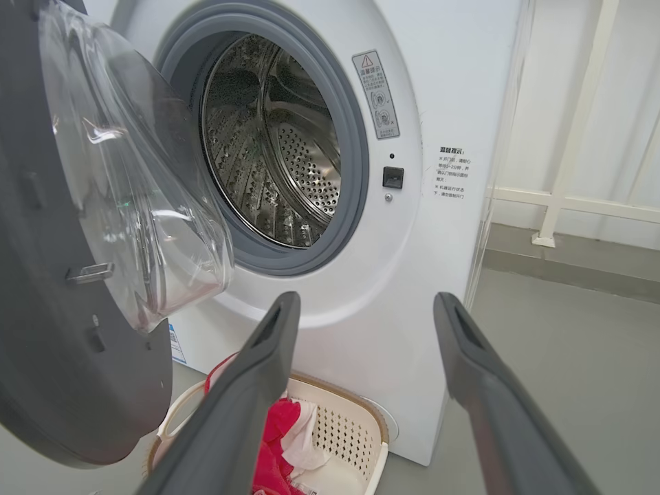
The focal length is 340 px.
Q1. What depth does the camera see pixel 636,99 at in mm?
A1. Close to 846 mm.

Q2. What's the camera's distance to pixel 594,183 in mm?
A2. About 976 mm from the camera.

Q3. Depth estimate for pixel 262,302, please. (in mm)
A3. About 525 mm from the camera.

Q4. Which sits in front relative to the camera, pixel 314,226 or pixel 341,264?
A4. It looks like pixel 341,264 is nearer.

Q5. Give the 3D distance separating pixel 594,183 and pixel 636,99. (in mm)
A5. Looks like 251 mm.

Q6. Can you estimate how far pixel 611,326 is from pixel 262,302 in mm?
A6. 856 mm

